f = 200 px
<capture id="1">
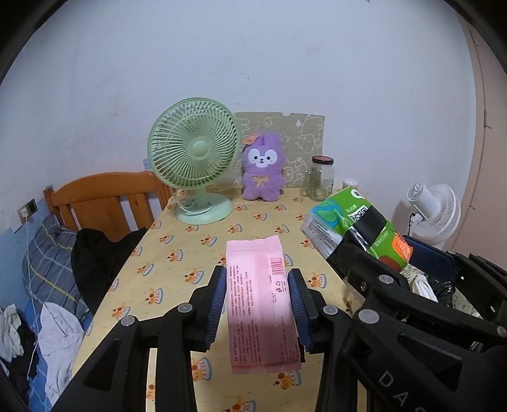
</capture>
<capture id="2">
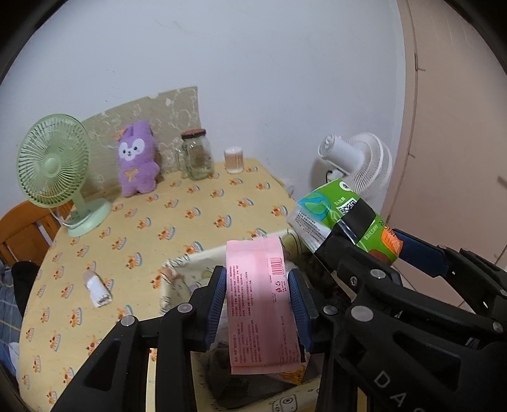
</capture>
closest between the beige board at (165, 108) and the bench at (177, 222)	bench
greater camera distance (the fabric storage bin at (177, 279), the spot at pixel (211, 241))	spot at pixel (211, 241)
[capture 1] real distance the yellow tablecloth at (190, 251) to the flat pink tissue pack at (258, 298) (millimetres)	347
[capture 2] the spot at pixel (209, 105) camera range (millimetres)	534
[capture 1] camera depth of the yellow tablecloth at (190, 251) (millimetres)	421
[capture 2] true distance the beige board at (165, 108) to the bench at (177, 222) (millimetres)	387
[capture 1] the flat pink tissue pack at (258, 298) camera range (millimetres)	108
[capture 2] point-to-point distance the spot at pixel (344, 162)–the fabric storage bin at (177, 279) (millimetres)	635
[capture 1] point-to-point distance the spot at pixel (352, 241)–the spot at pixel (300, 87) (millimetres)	639
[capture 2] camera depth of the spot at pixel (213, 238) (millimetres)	345
